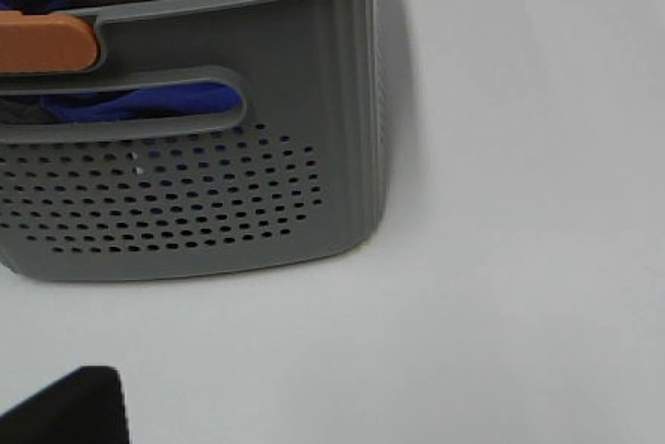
how much left or right till im lined up with the blue cloth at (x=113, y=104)
[inches]
=> 5.6 in left
What left/right and up/down correction puts the orange bar dead ahead of the jaws, in inches?
=> 6.2 in left, 1.3 in up
how much further forward from the jaw tips to the orange bar
[inches]
=> approximately 7.9 in
Current distance from fingertips to the grey basket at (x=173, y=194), in inches?
=> approximately 11.6 in
How far does the hand have to reach forward to get level with the blue cloth, in inches?
=> approximately 9.8 in
